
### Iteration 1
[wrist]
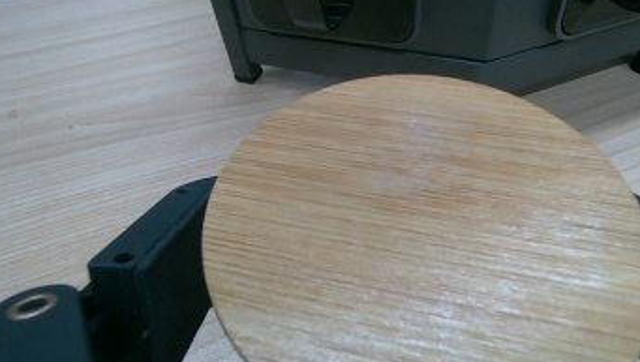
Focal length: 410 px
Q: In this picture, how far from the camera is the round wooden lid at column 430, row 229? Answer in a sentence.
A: The estimated depth of the round wooden lid at column 430, row 229 from the camera is 67 mm.
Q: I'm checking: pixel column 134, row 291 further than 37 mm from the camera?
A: Yes

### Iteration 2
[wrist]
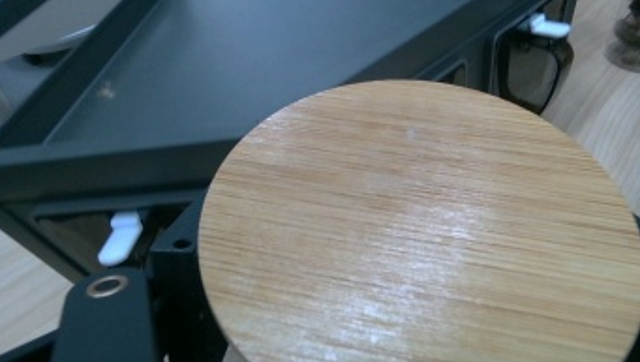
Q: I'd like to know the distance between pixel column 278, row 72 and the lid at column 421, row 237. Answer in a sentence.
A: The distance separating pixel column 278, row 72 and the lid at column 421, row 237 is roughly 176 mm.
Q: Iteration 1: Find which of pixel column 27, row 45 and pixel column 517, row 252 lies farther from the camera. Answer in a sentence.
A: When pixel column 27, row 45 and pixel column 517, row 252 are compared by camera distance, the farther is pixel column 27, row 45.
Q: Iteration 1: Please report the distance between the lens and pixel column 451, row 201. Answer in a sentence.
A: The camera sees pixel column 451, row 201 at a depth of 69 mm.
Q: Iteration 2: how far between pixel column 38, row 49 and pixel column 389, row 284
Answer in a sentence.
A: Taking depth into account, pixel column 38, row 49 and pixel column 389, row 284 are 1603 mm apart.
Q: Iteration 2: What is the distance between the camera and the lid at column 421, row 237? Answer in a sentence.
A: Seen from the camera, the lid at column 421, row 237 lies at a depth of 66 mm.
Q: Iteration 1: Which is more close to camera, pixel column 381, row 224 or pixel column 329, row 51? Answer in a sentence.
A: From the camera's viewpoint, the closer of pixel column 381, row 224 and pixel column 329, row 51 is pixel column 381, row 224.
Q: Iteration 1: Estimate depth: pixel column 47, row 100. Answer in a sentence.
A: From the lens, pixel column 47, row 100 is about 263 mm away.
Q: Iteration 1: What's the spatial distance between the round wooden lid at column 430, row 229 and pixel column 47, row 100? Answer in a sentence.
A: Taking depth into account, the round wooden lid at column 430, row 229 and pixel column 47, row 100 are 277 mm apart.
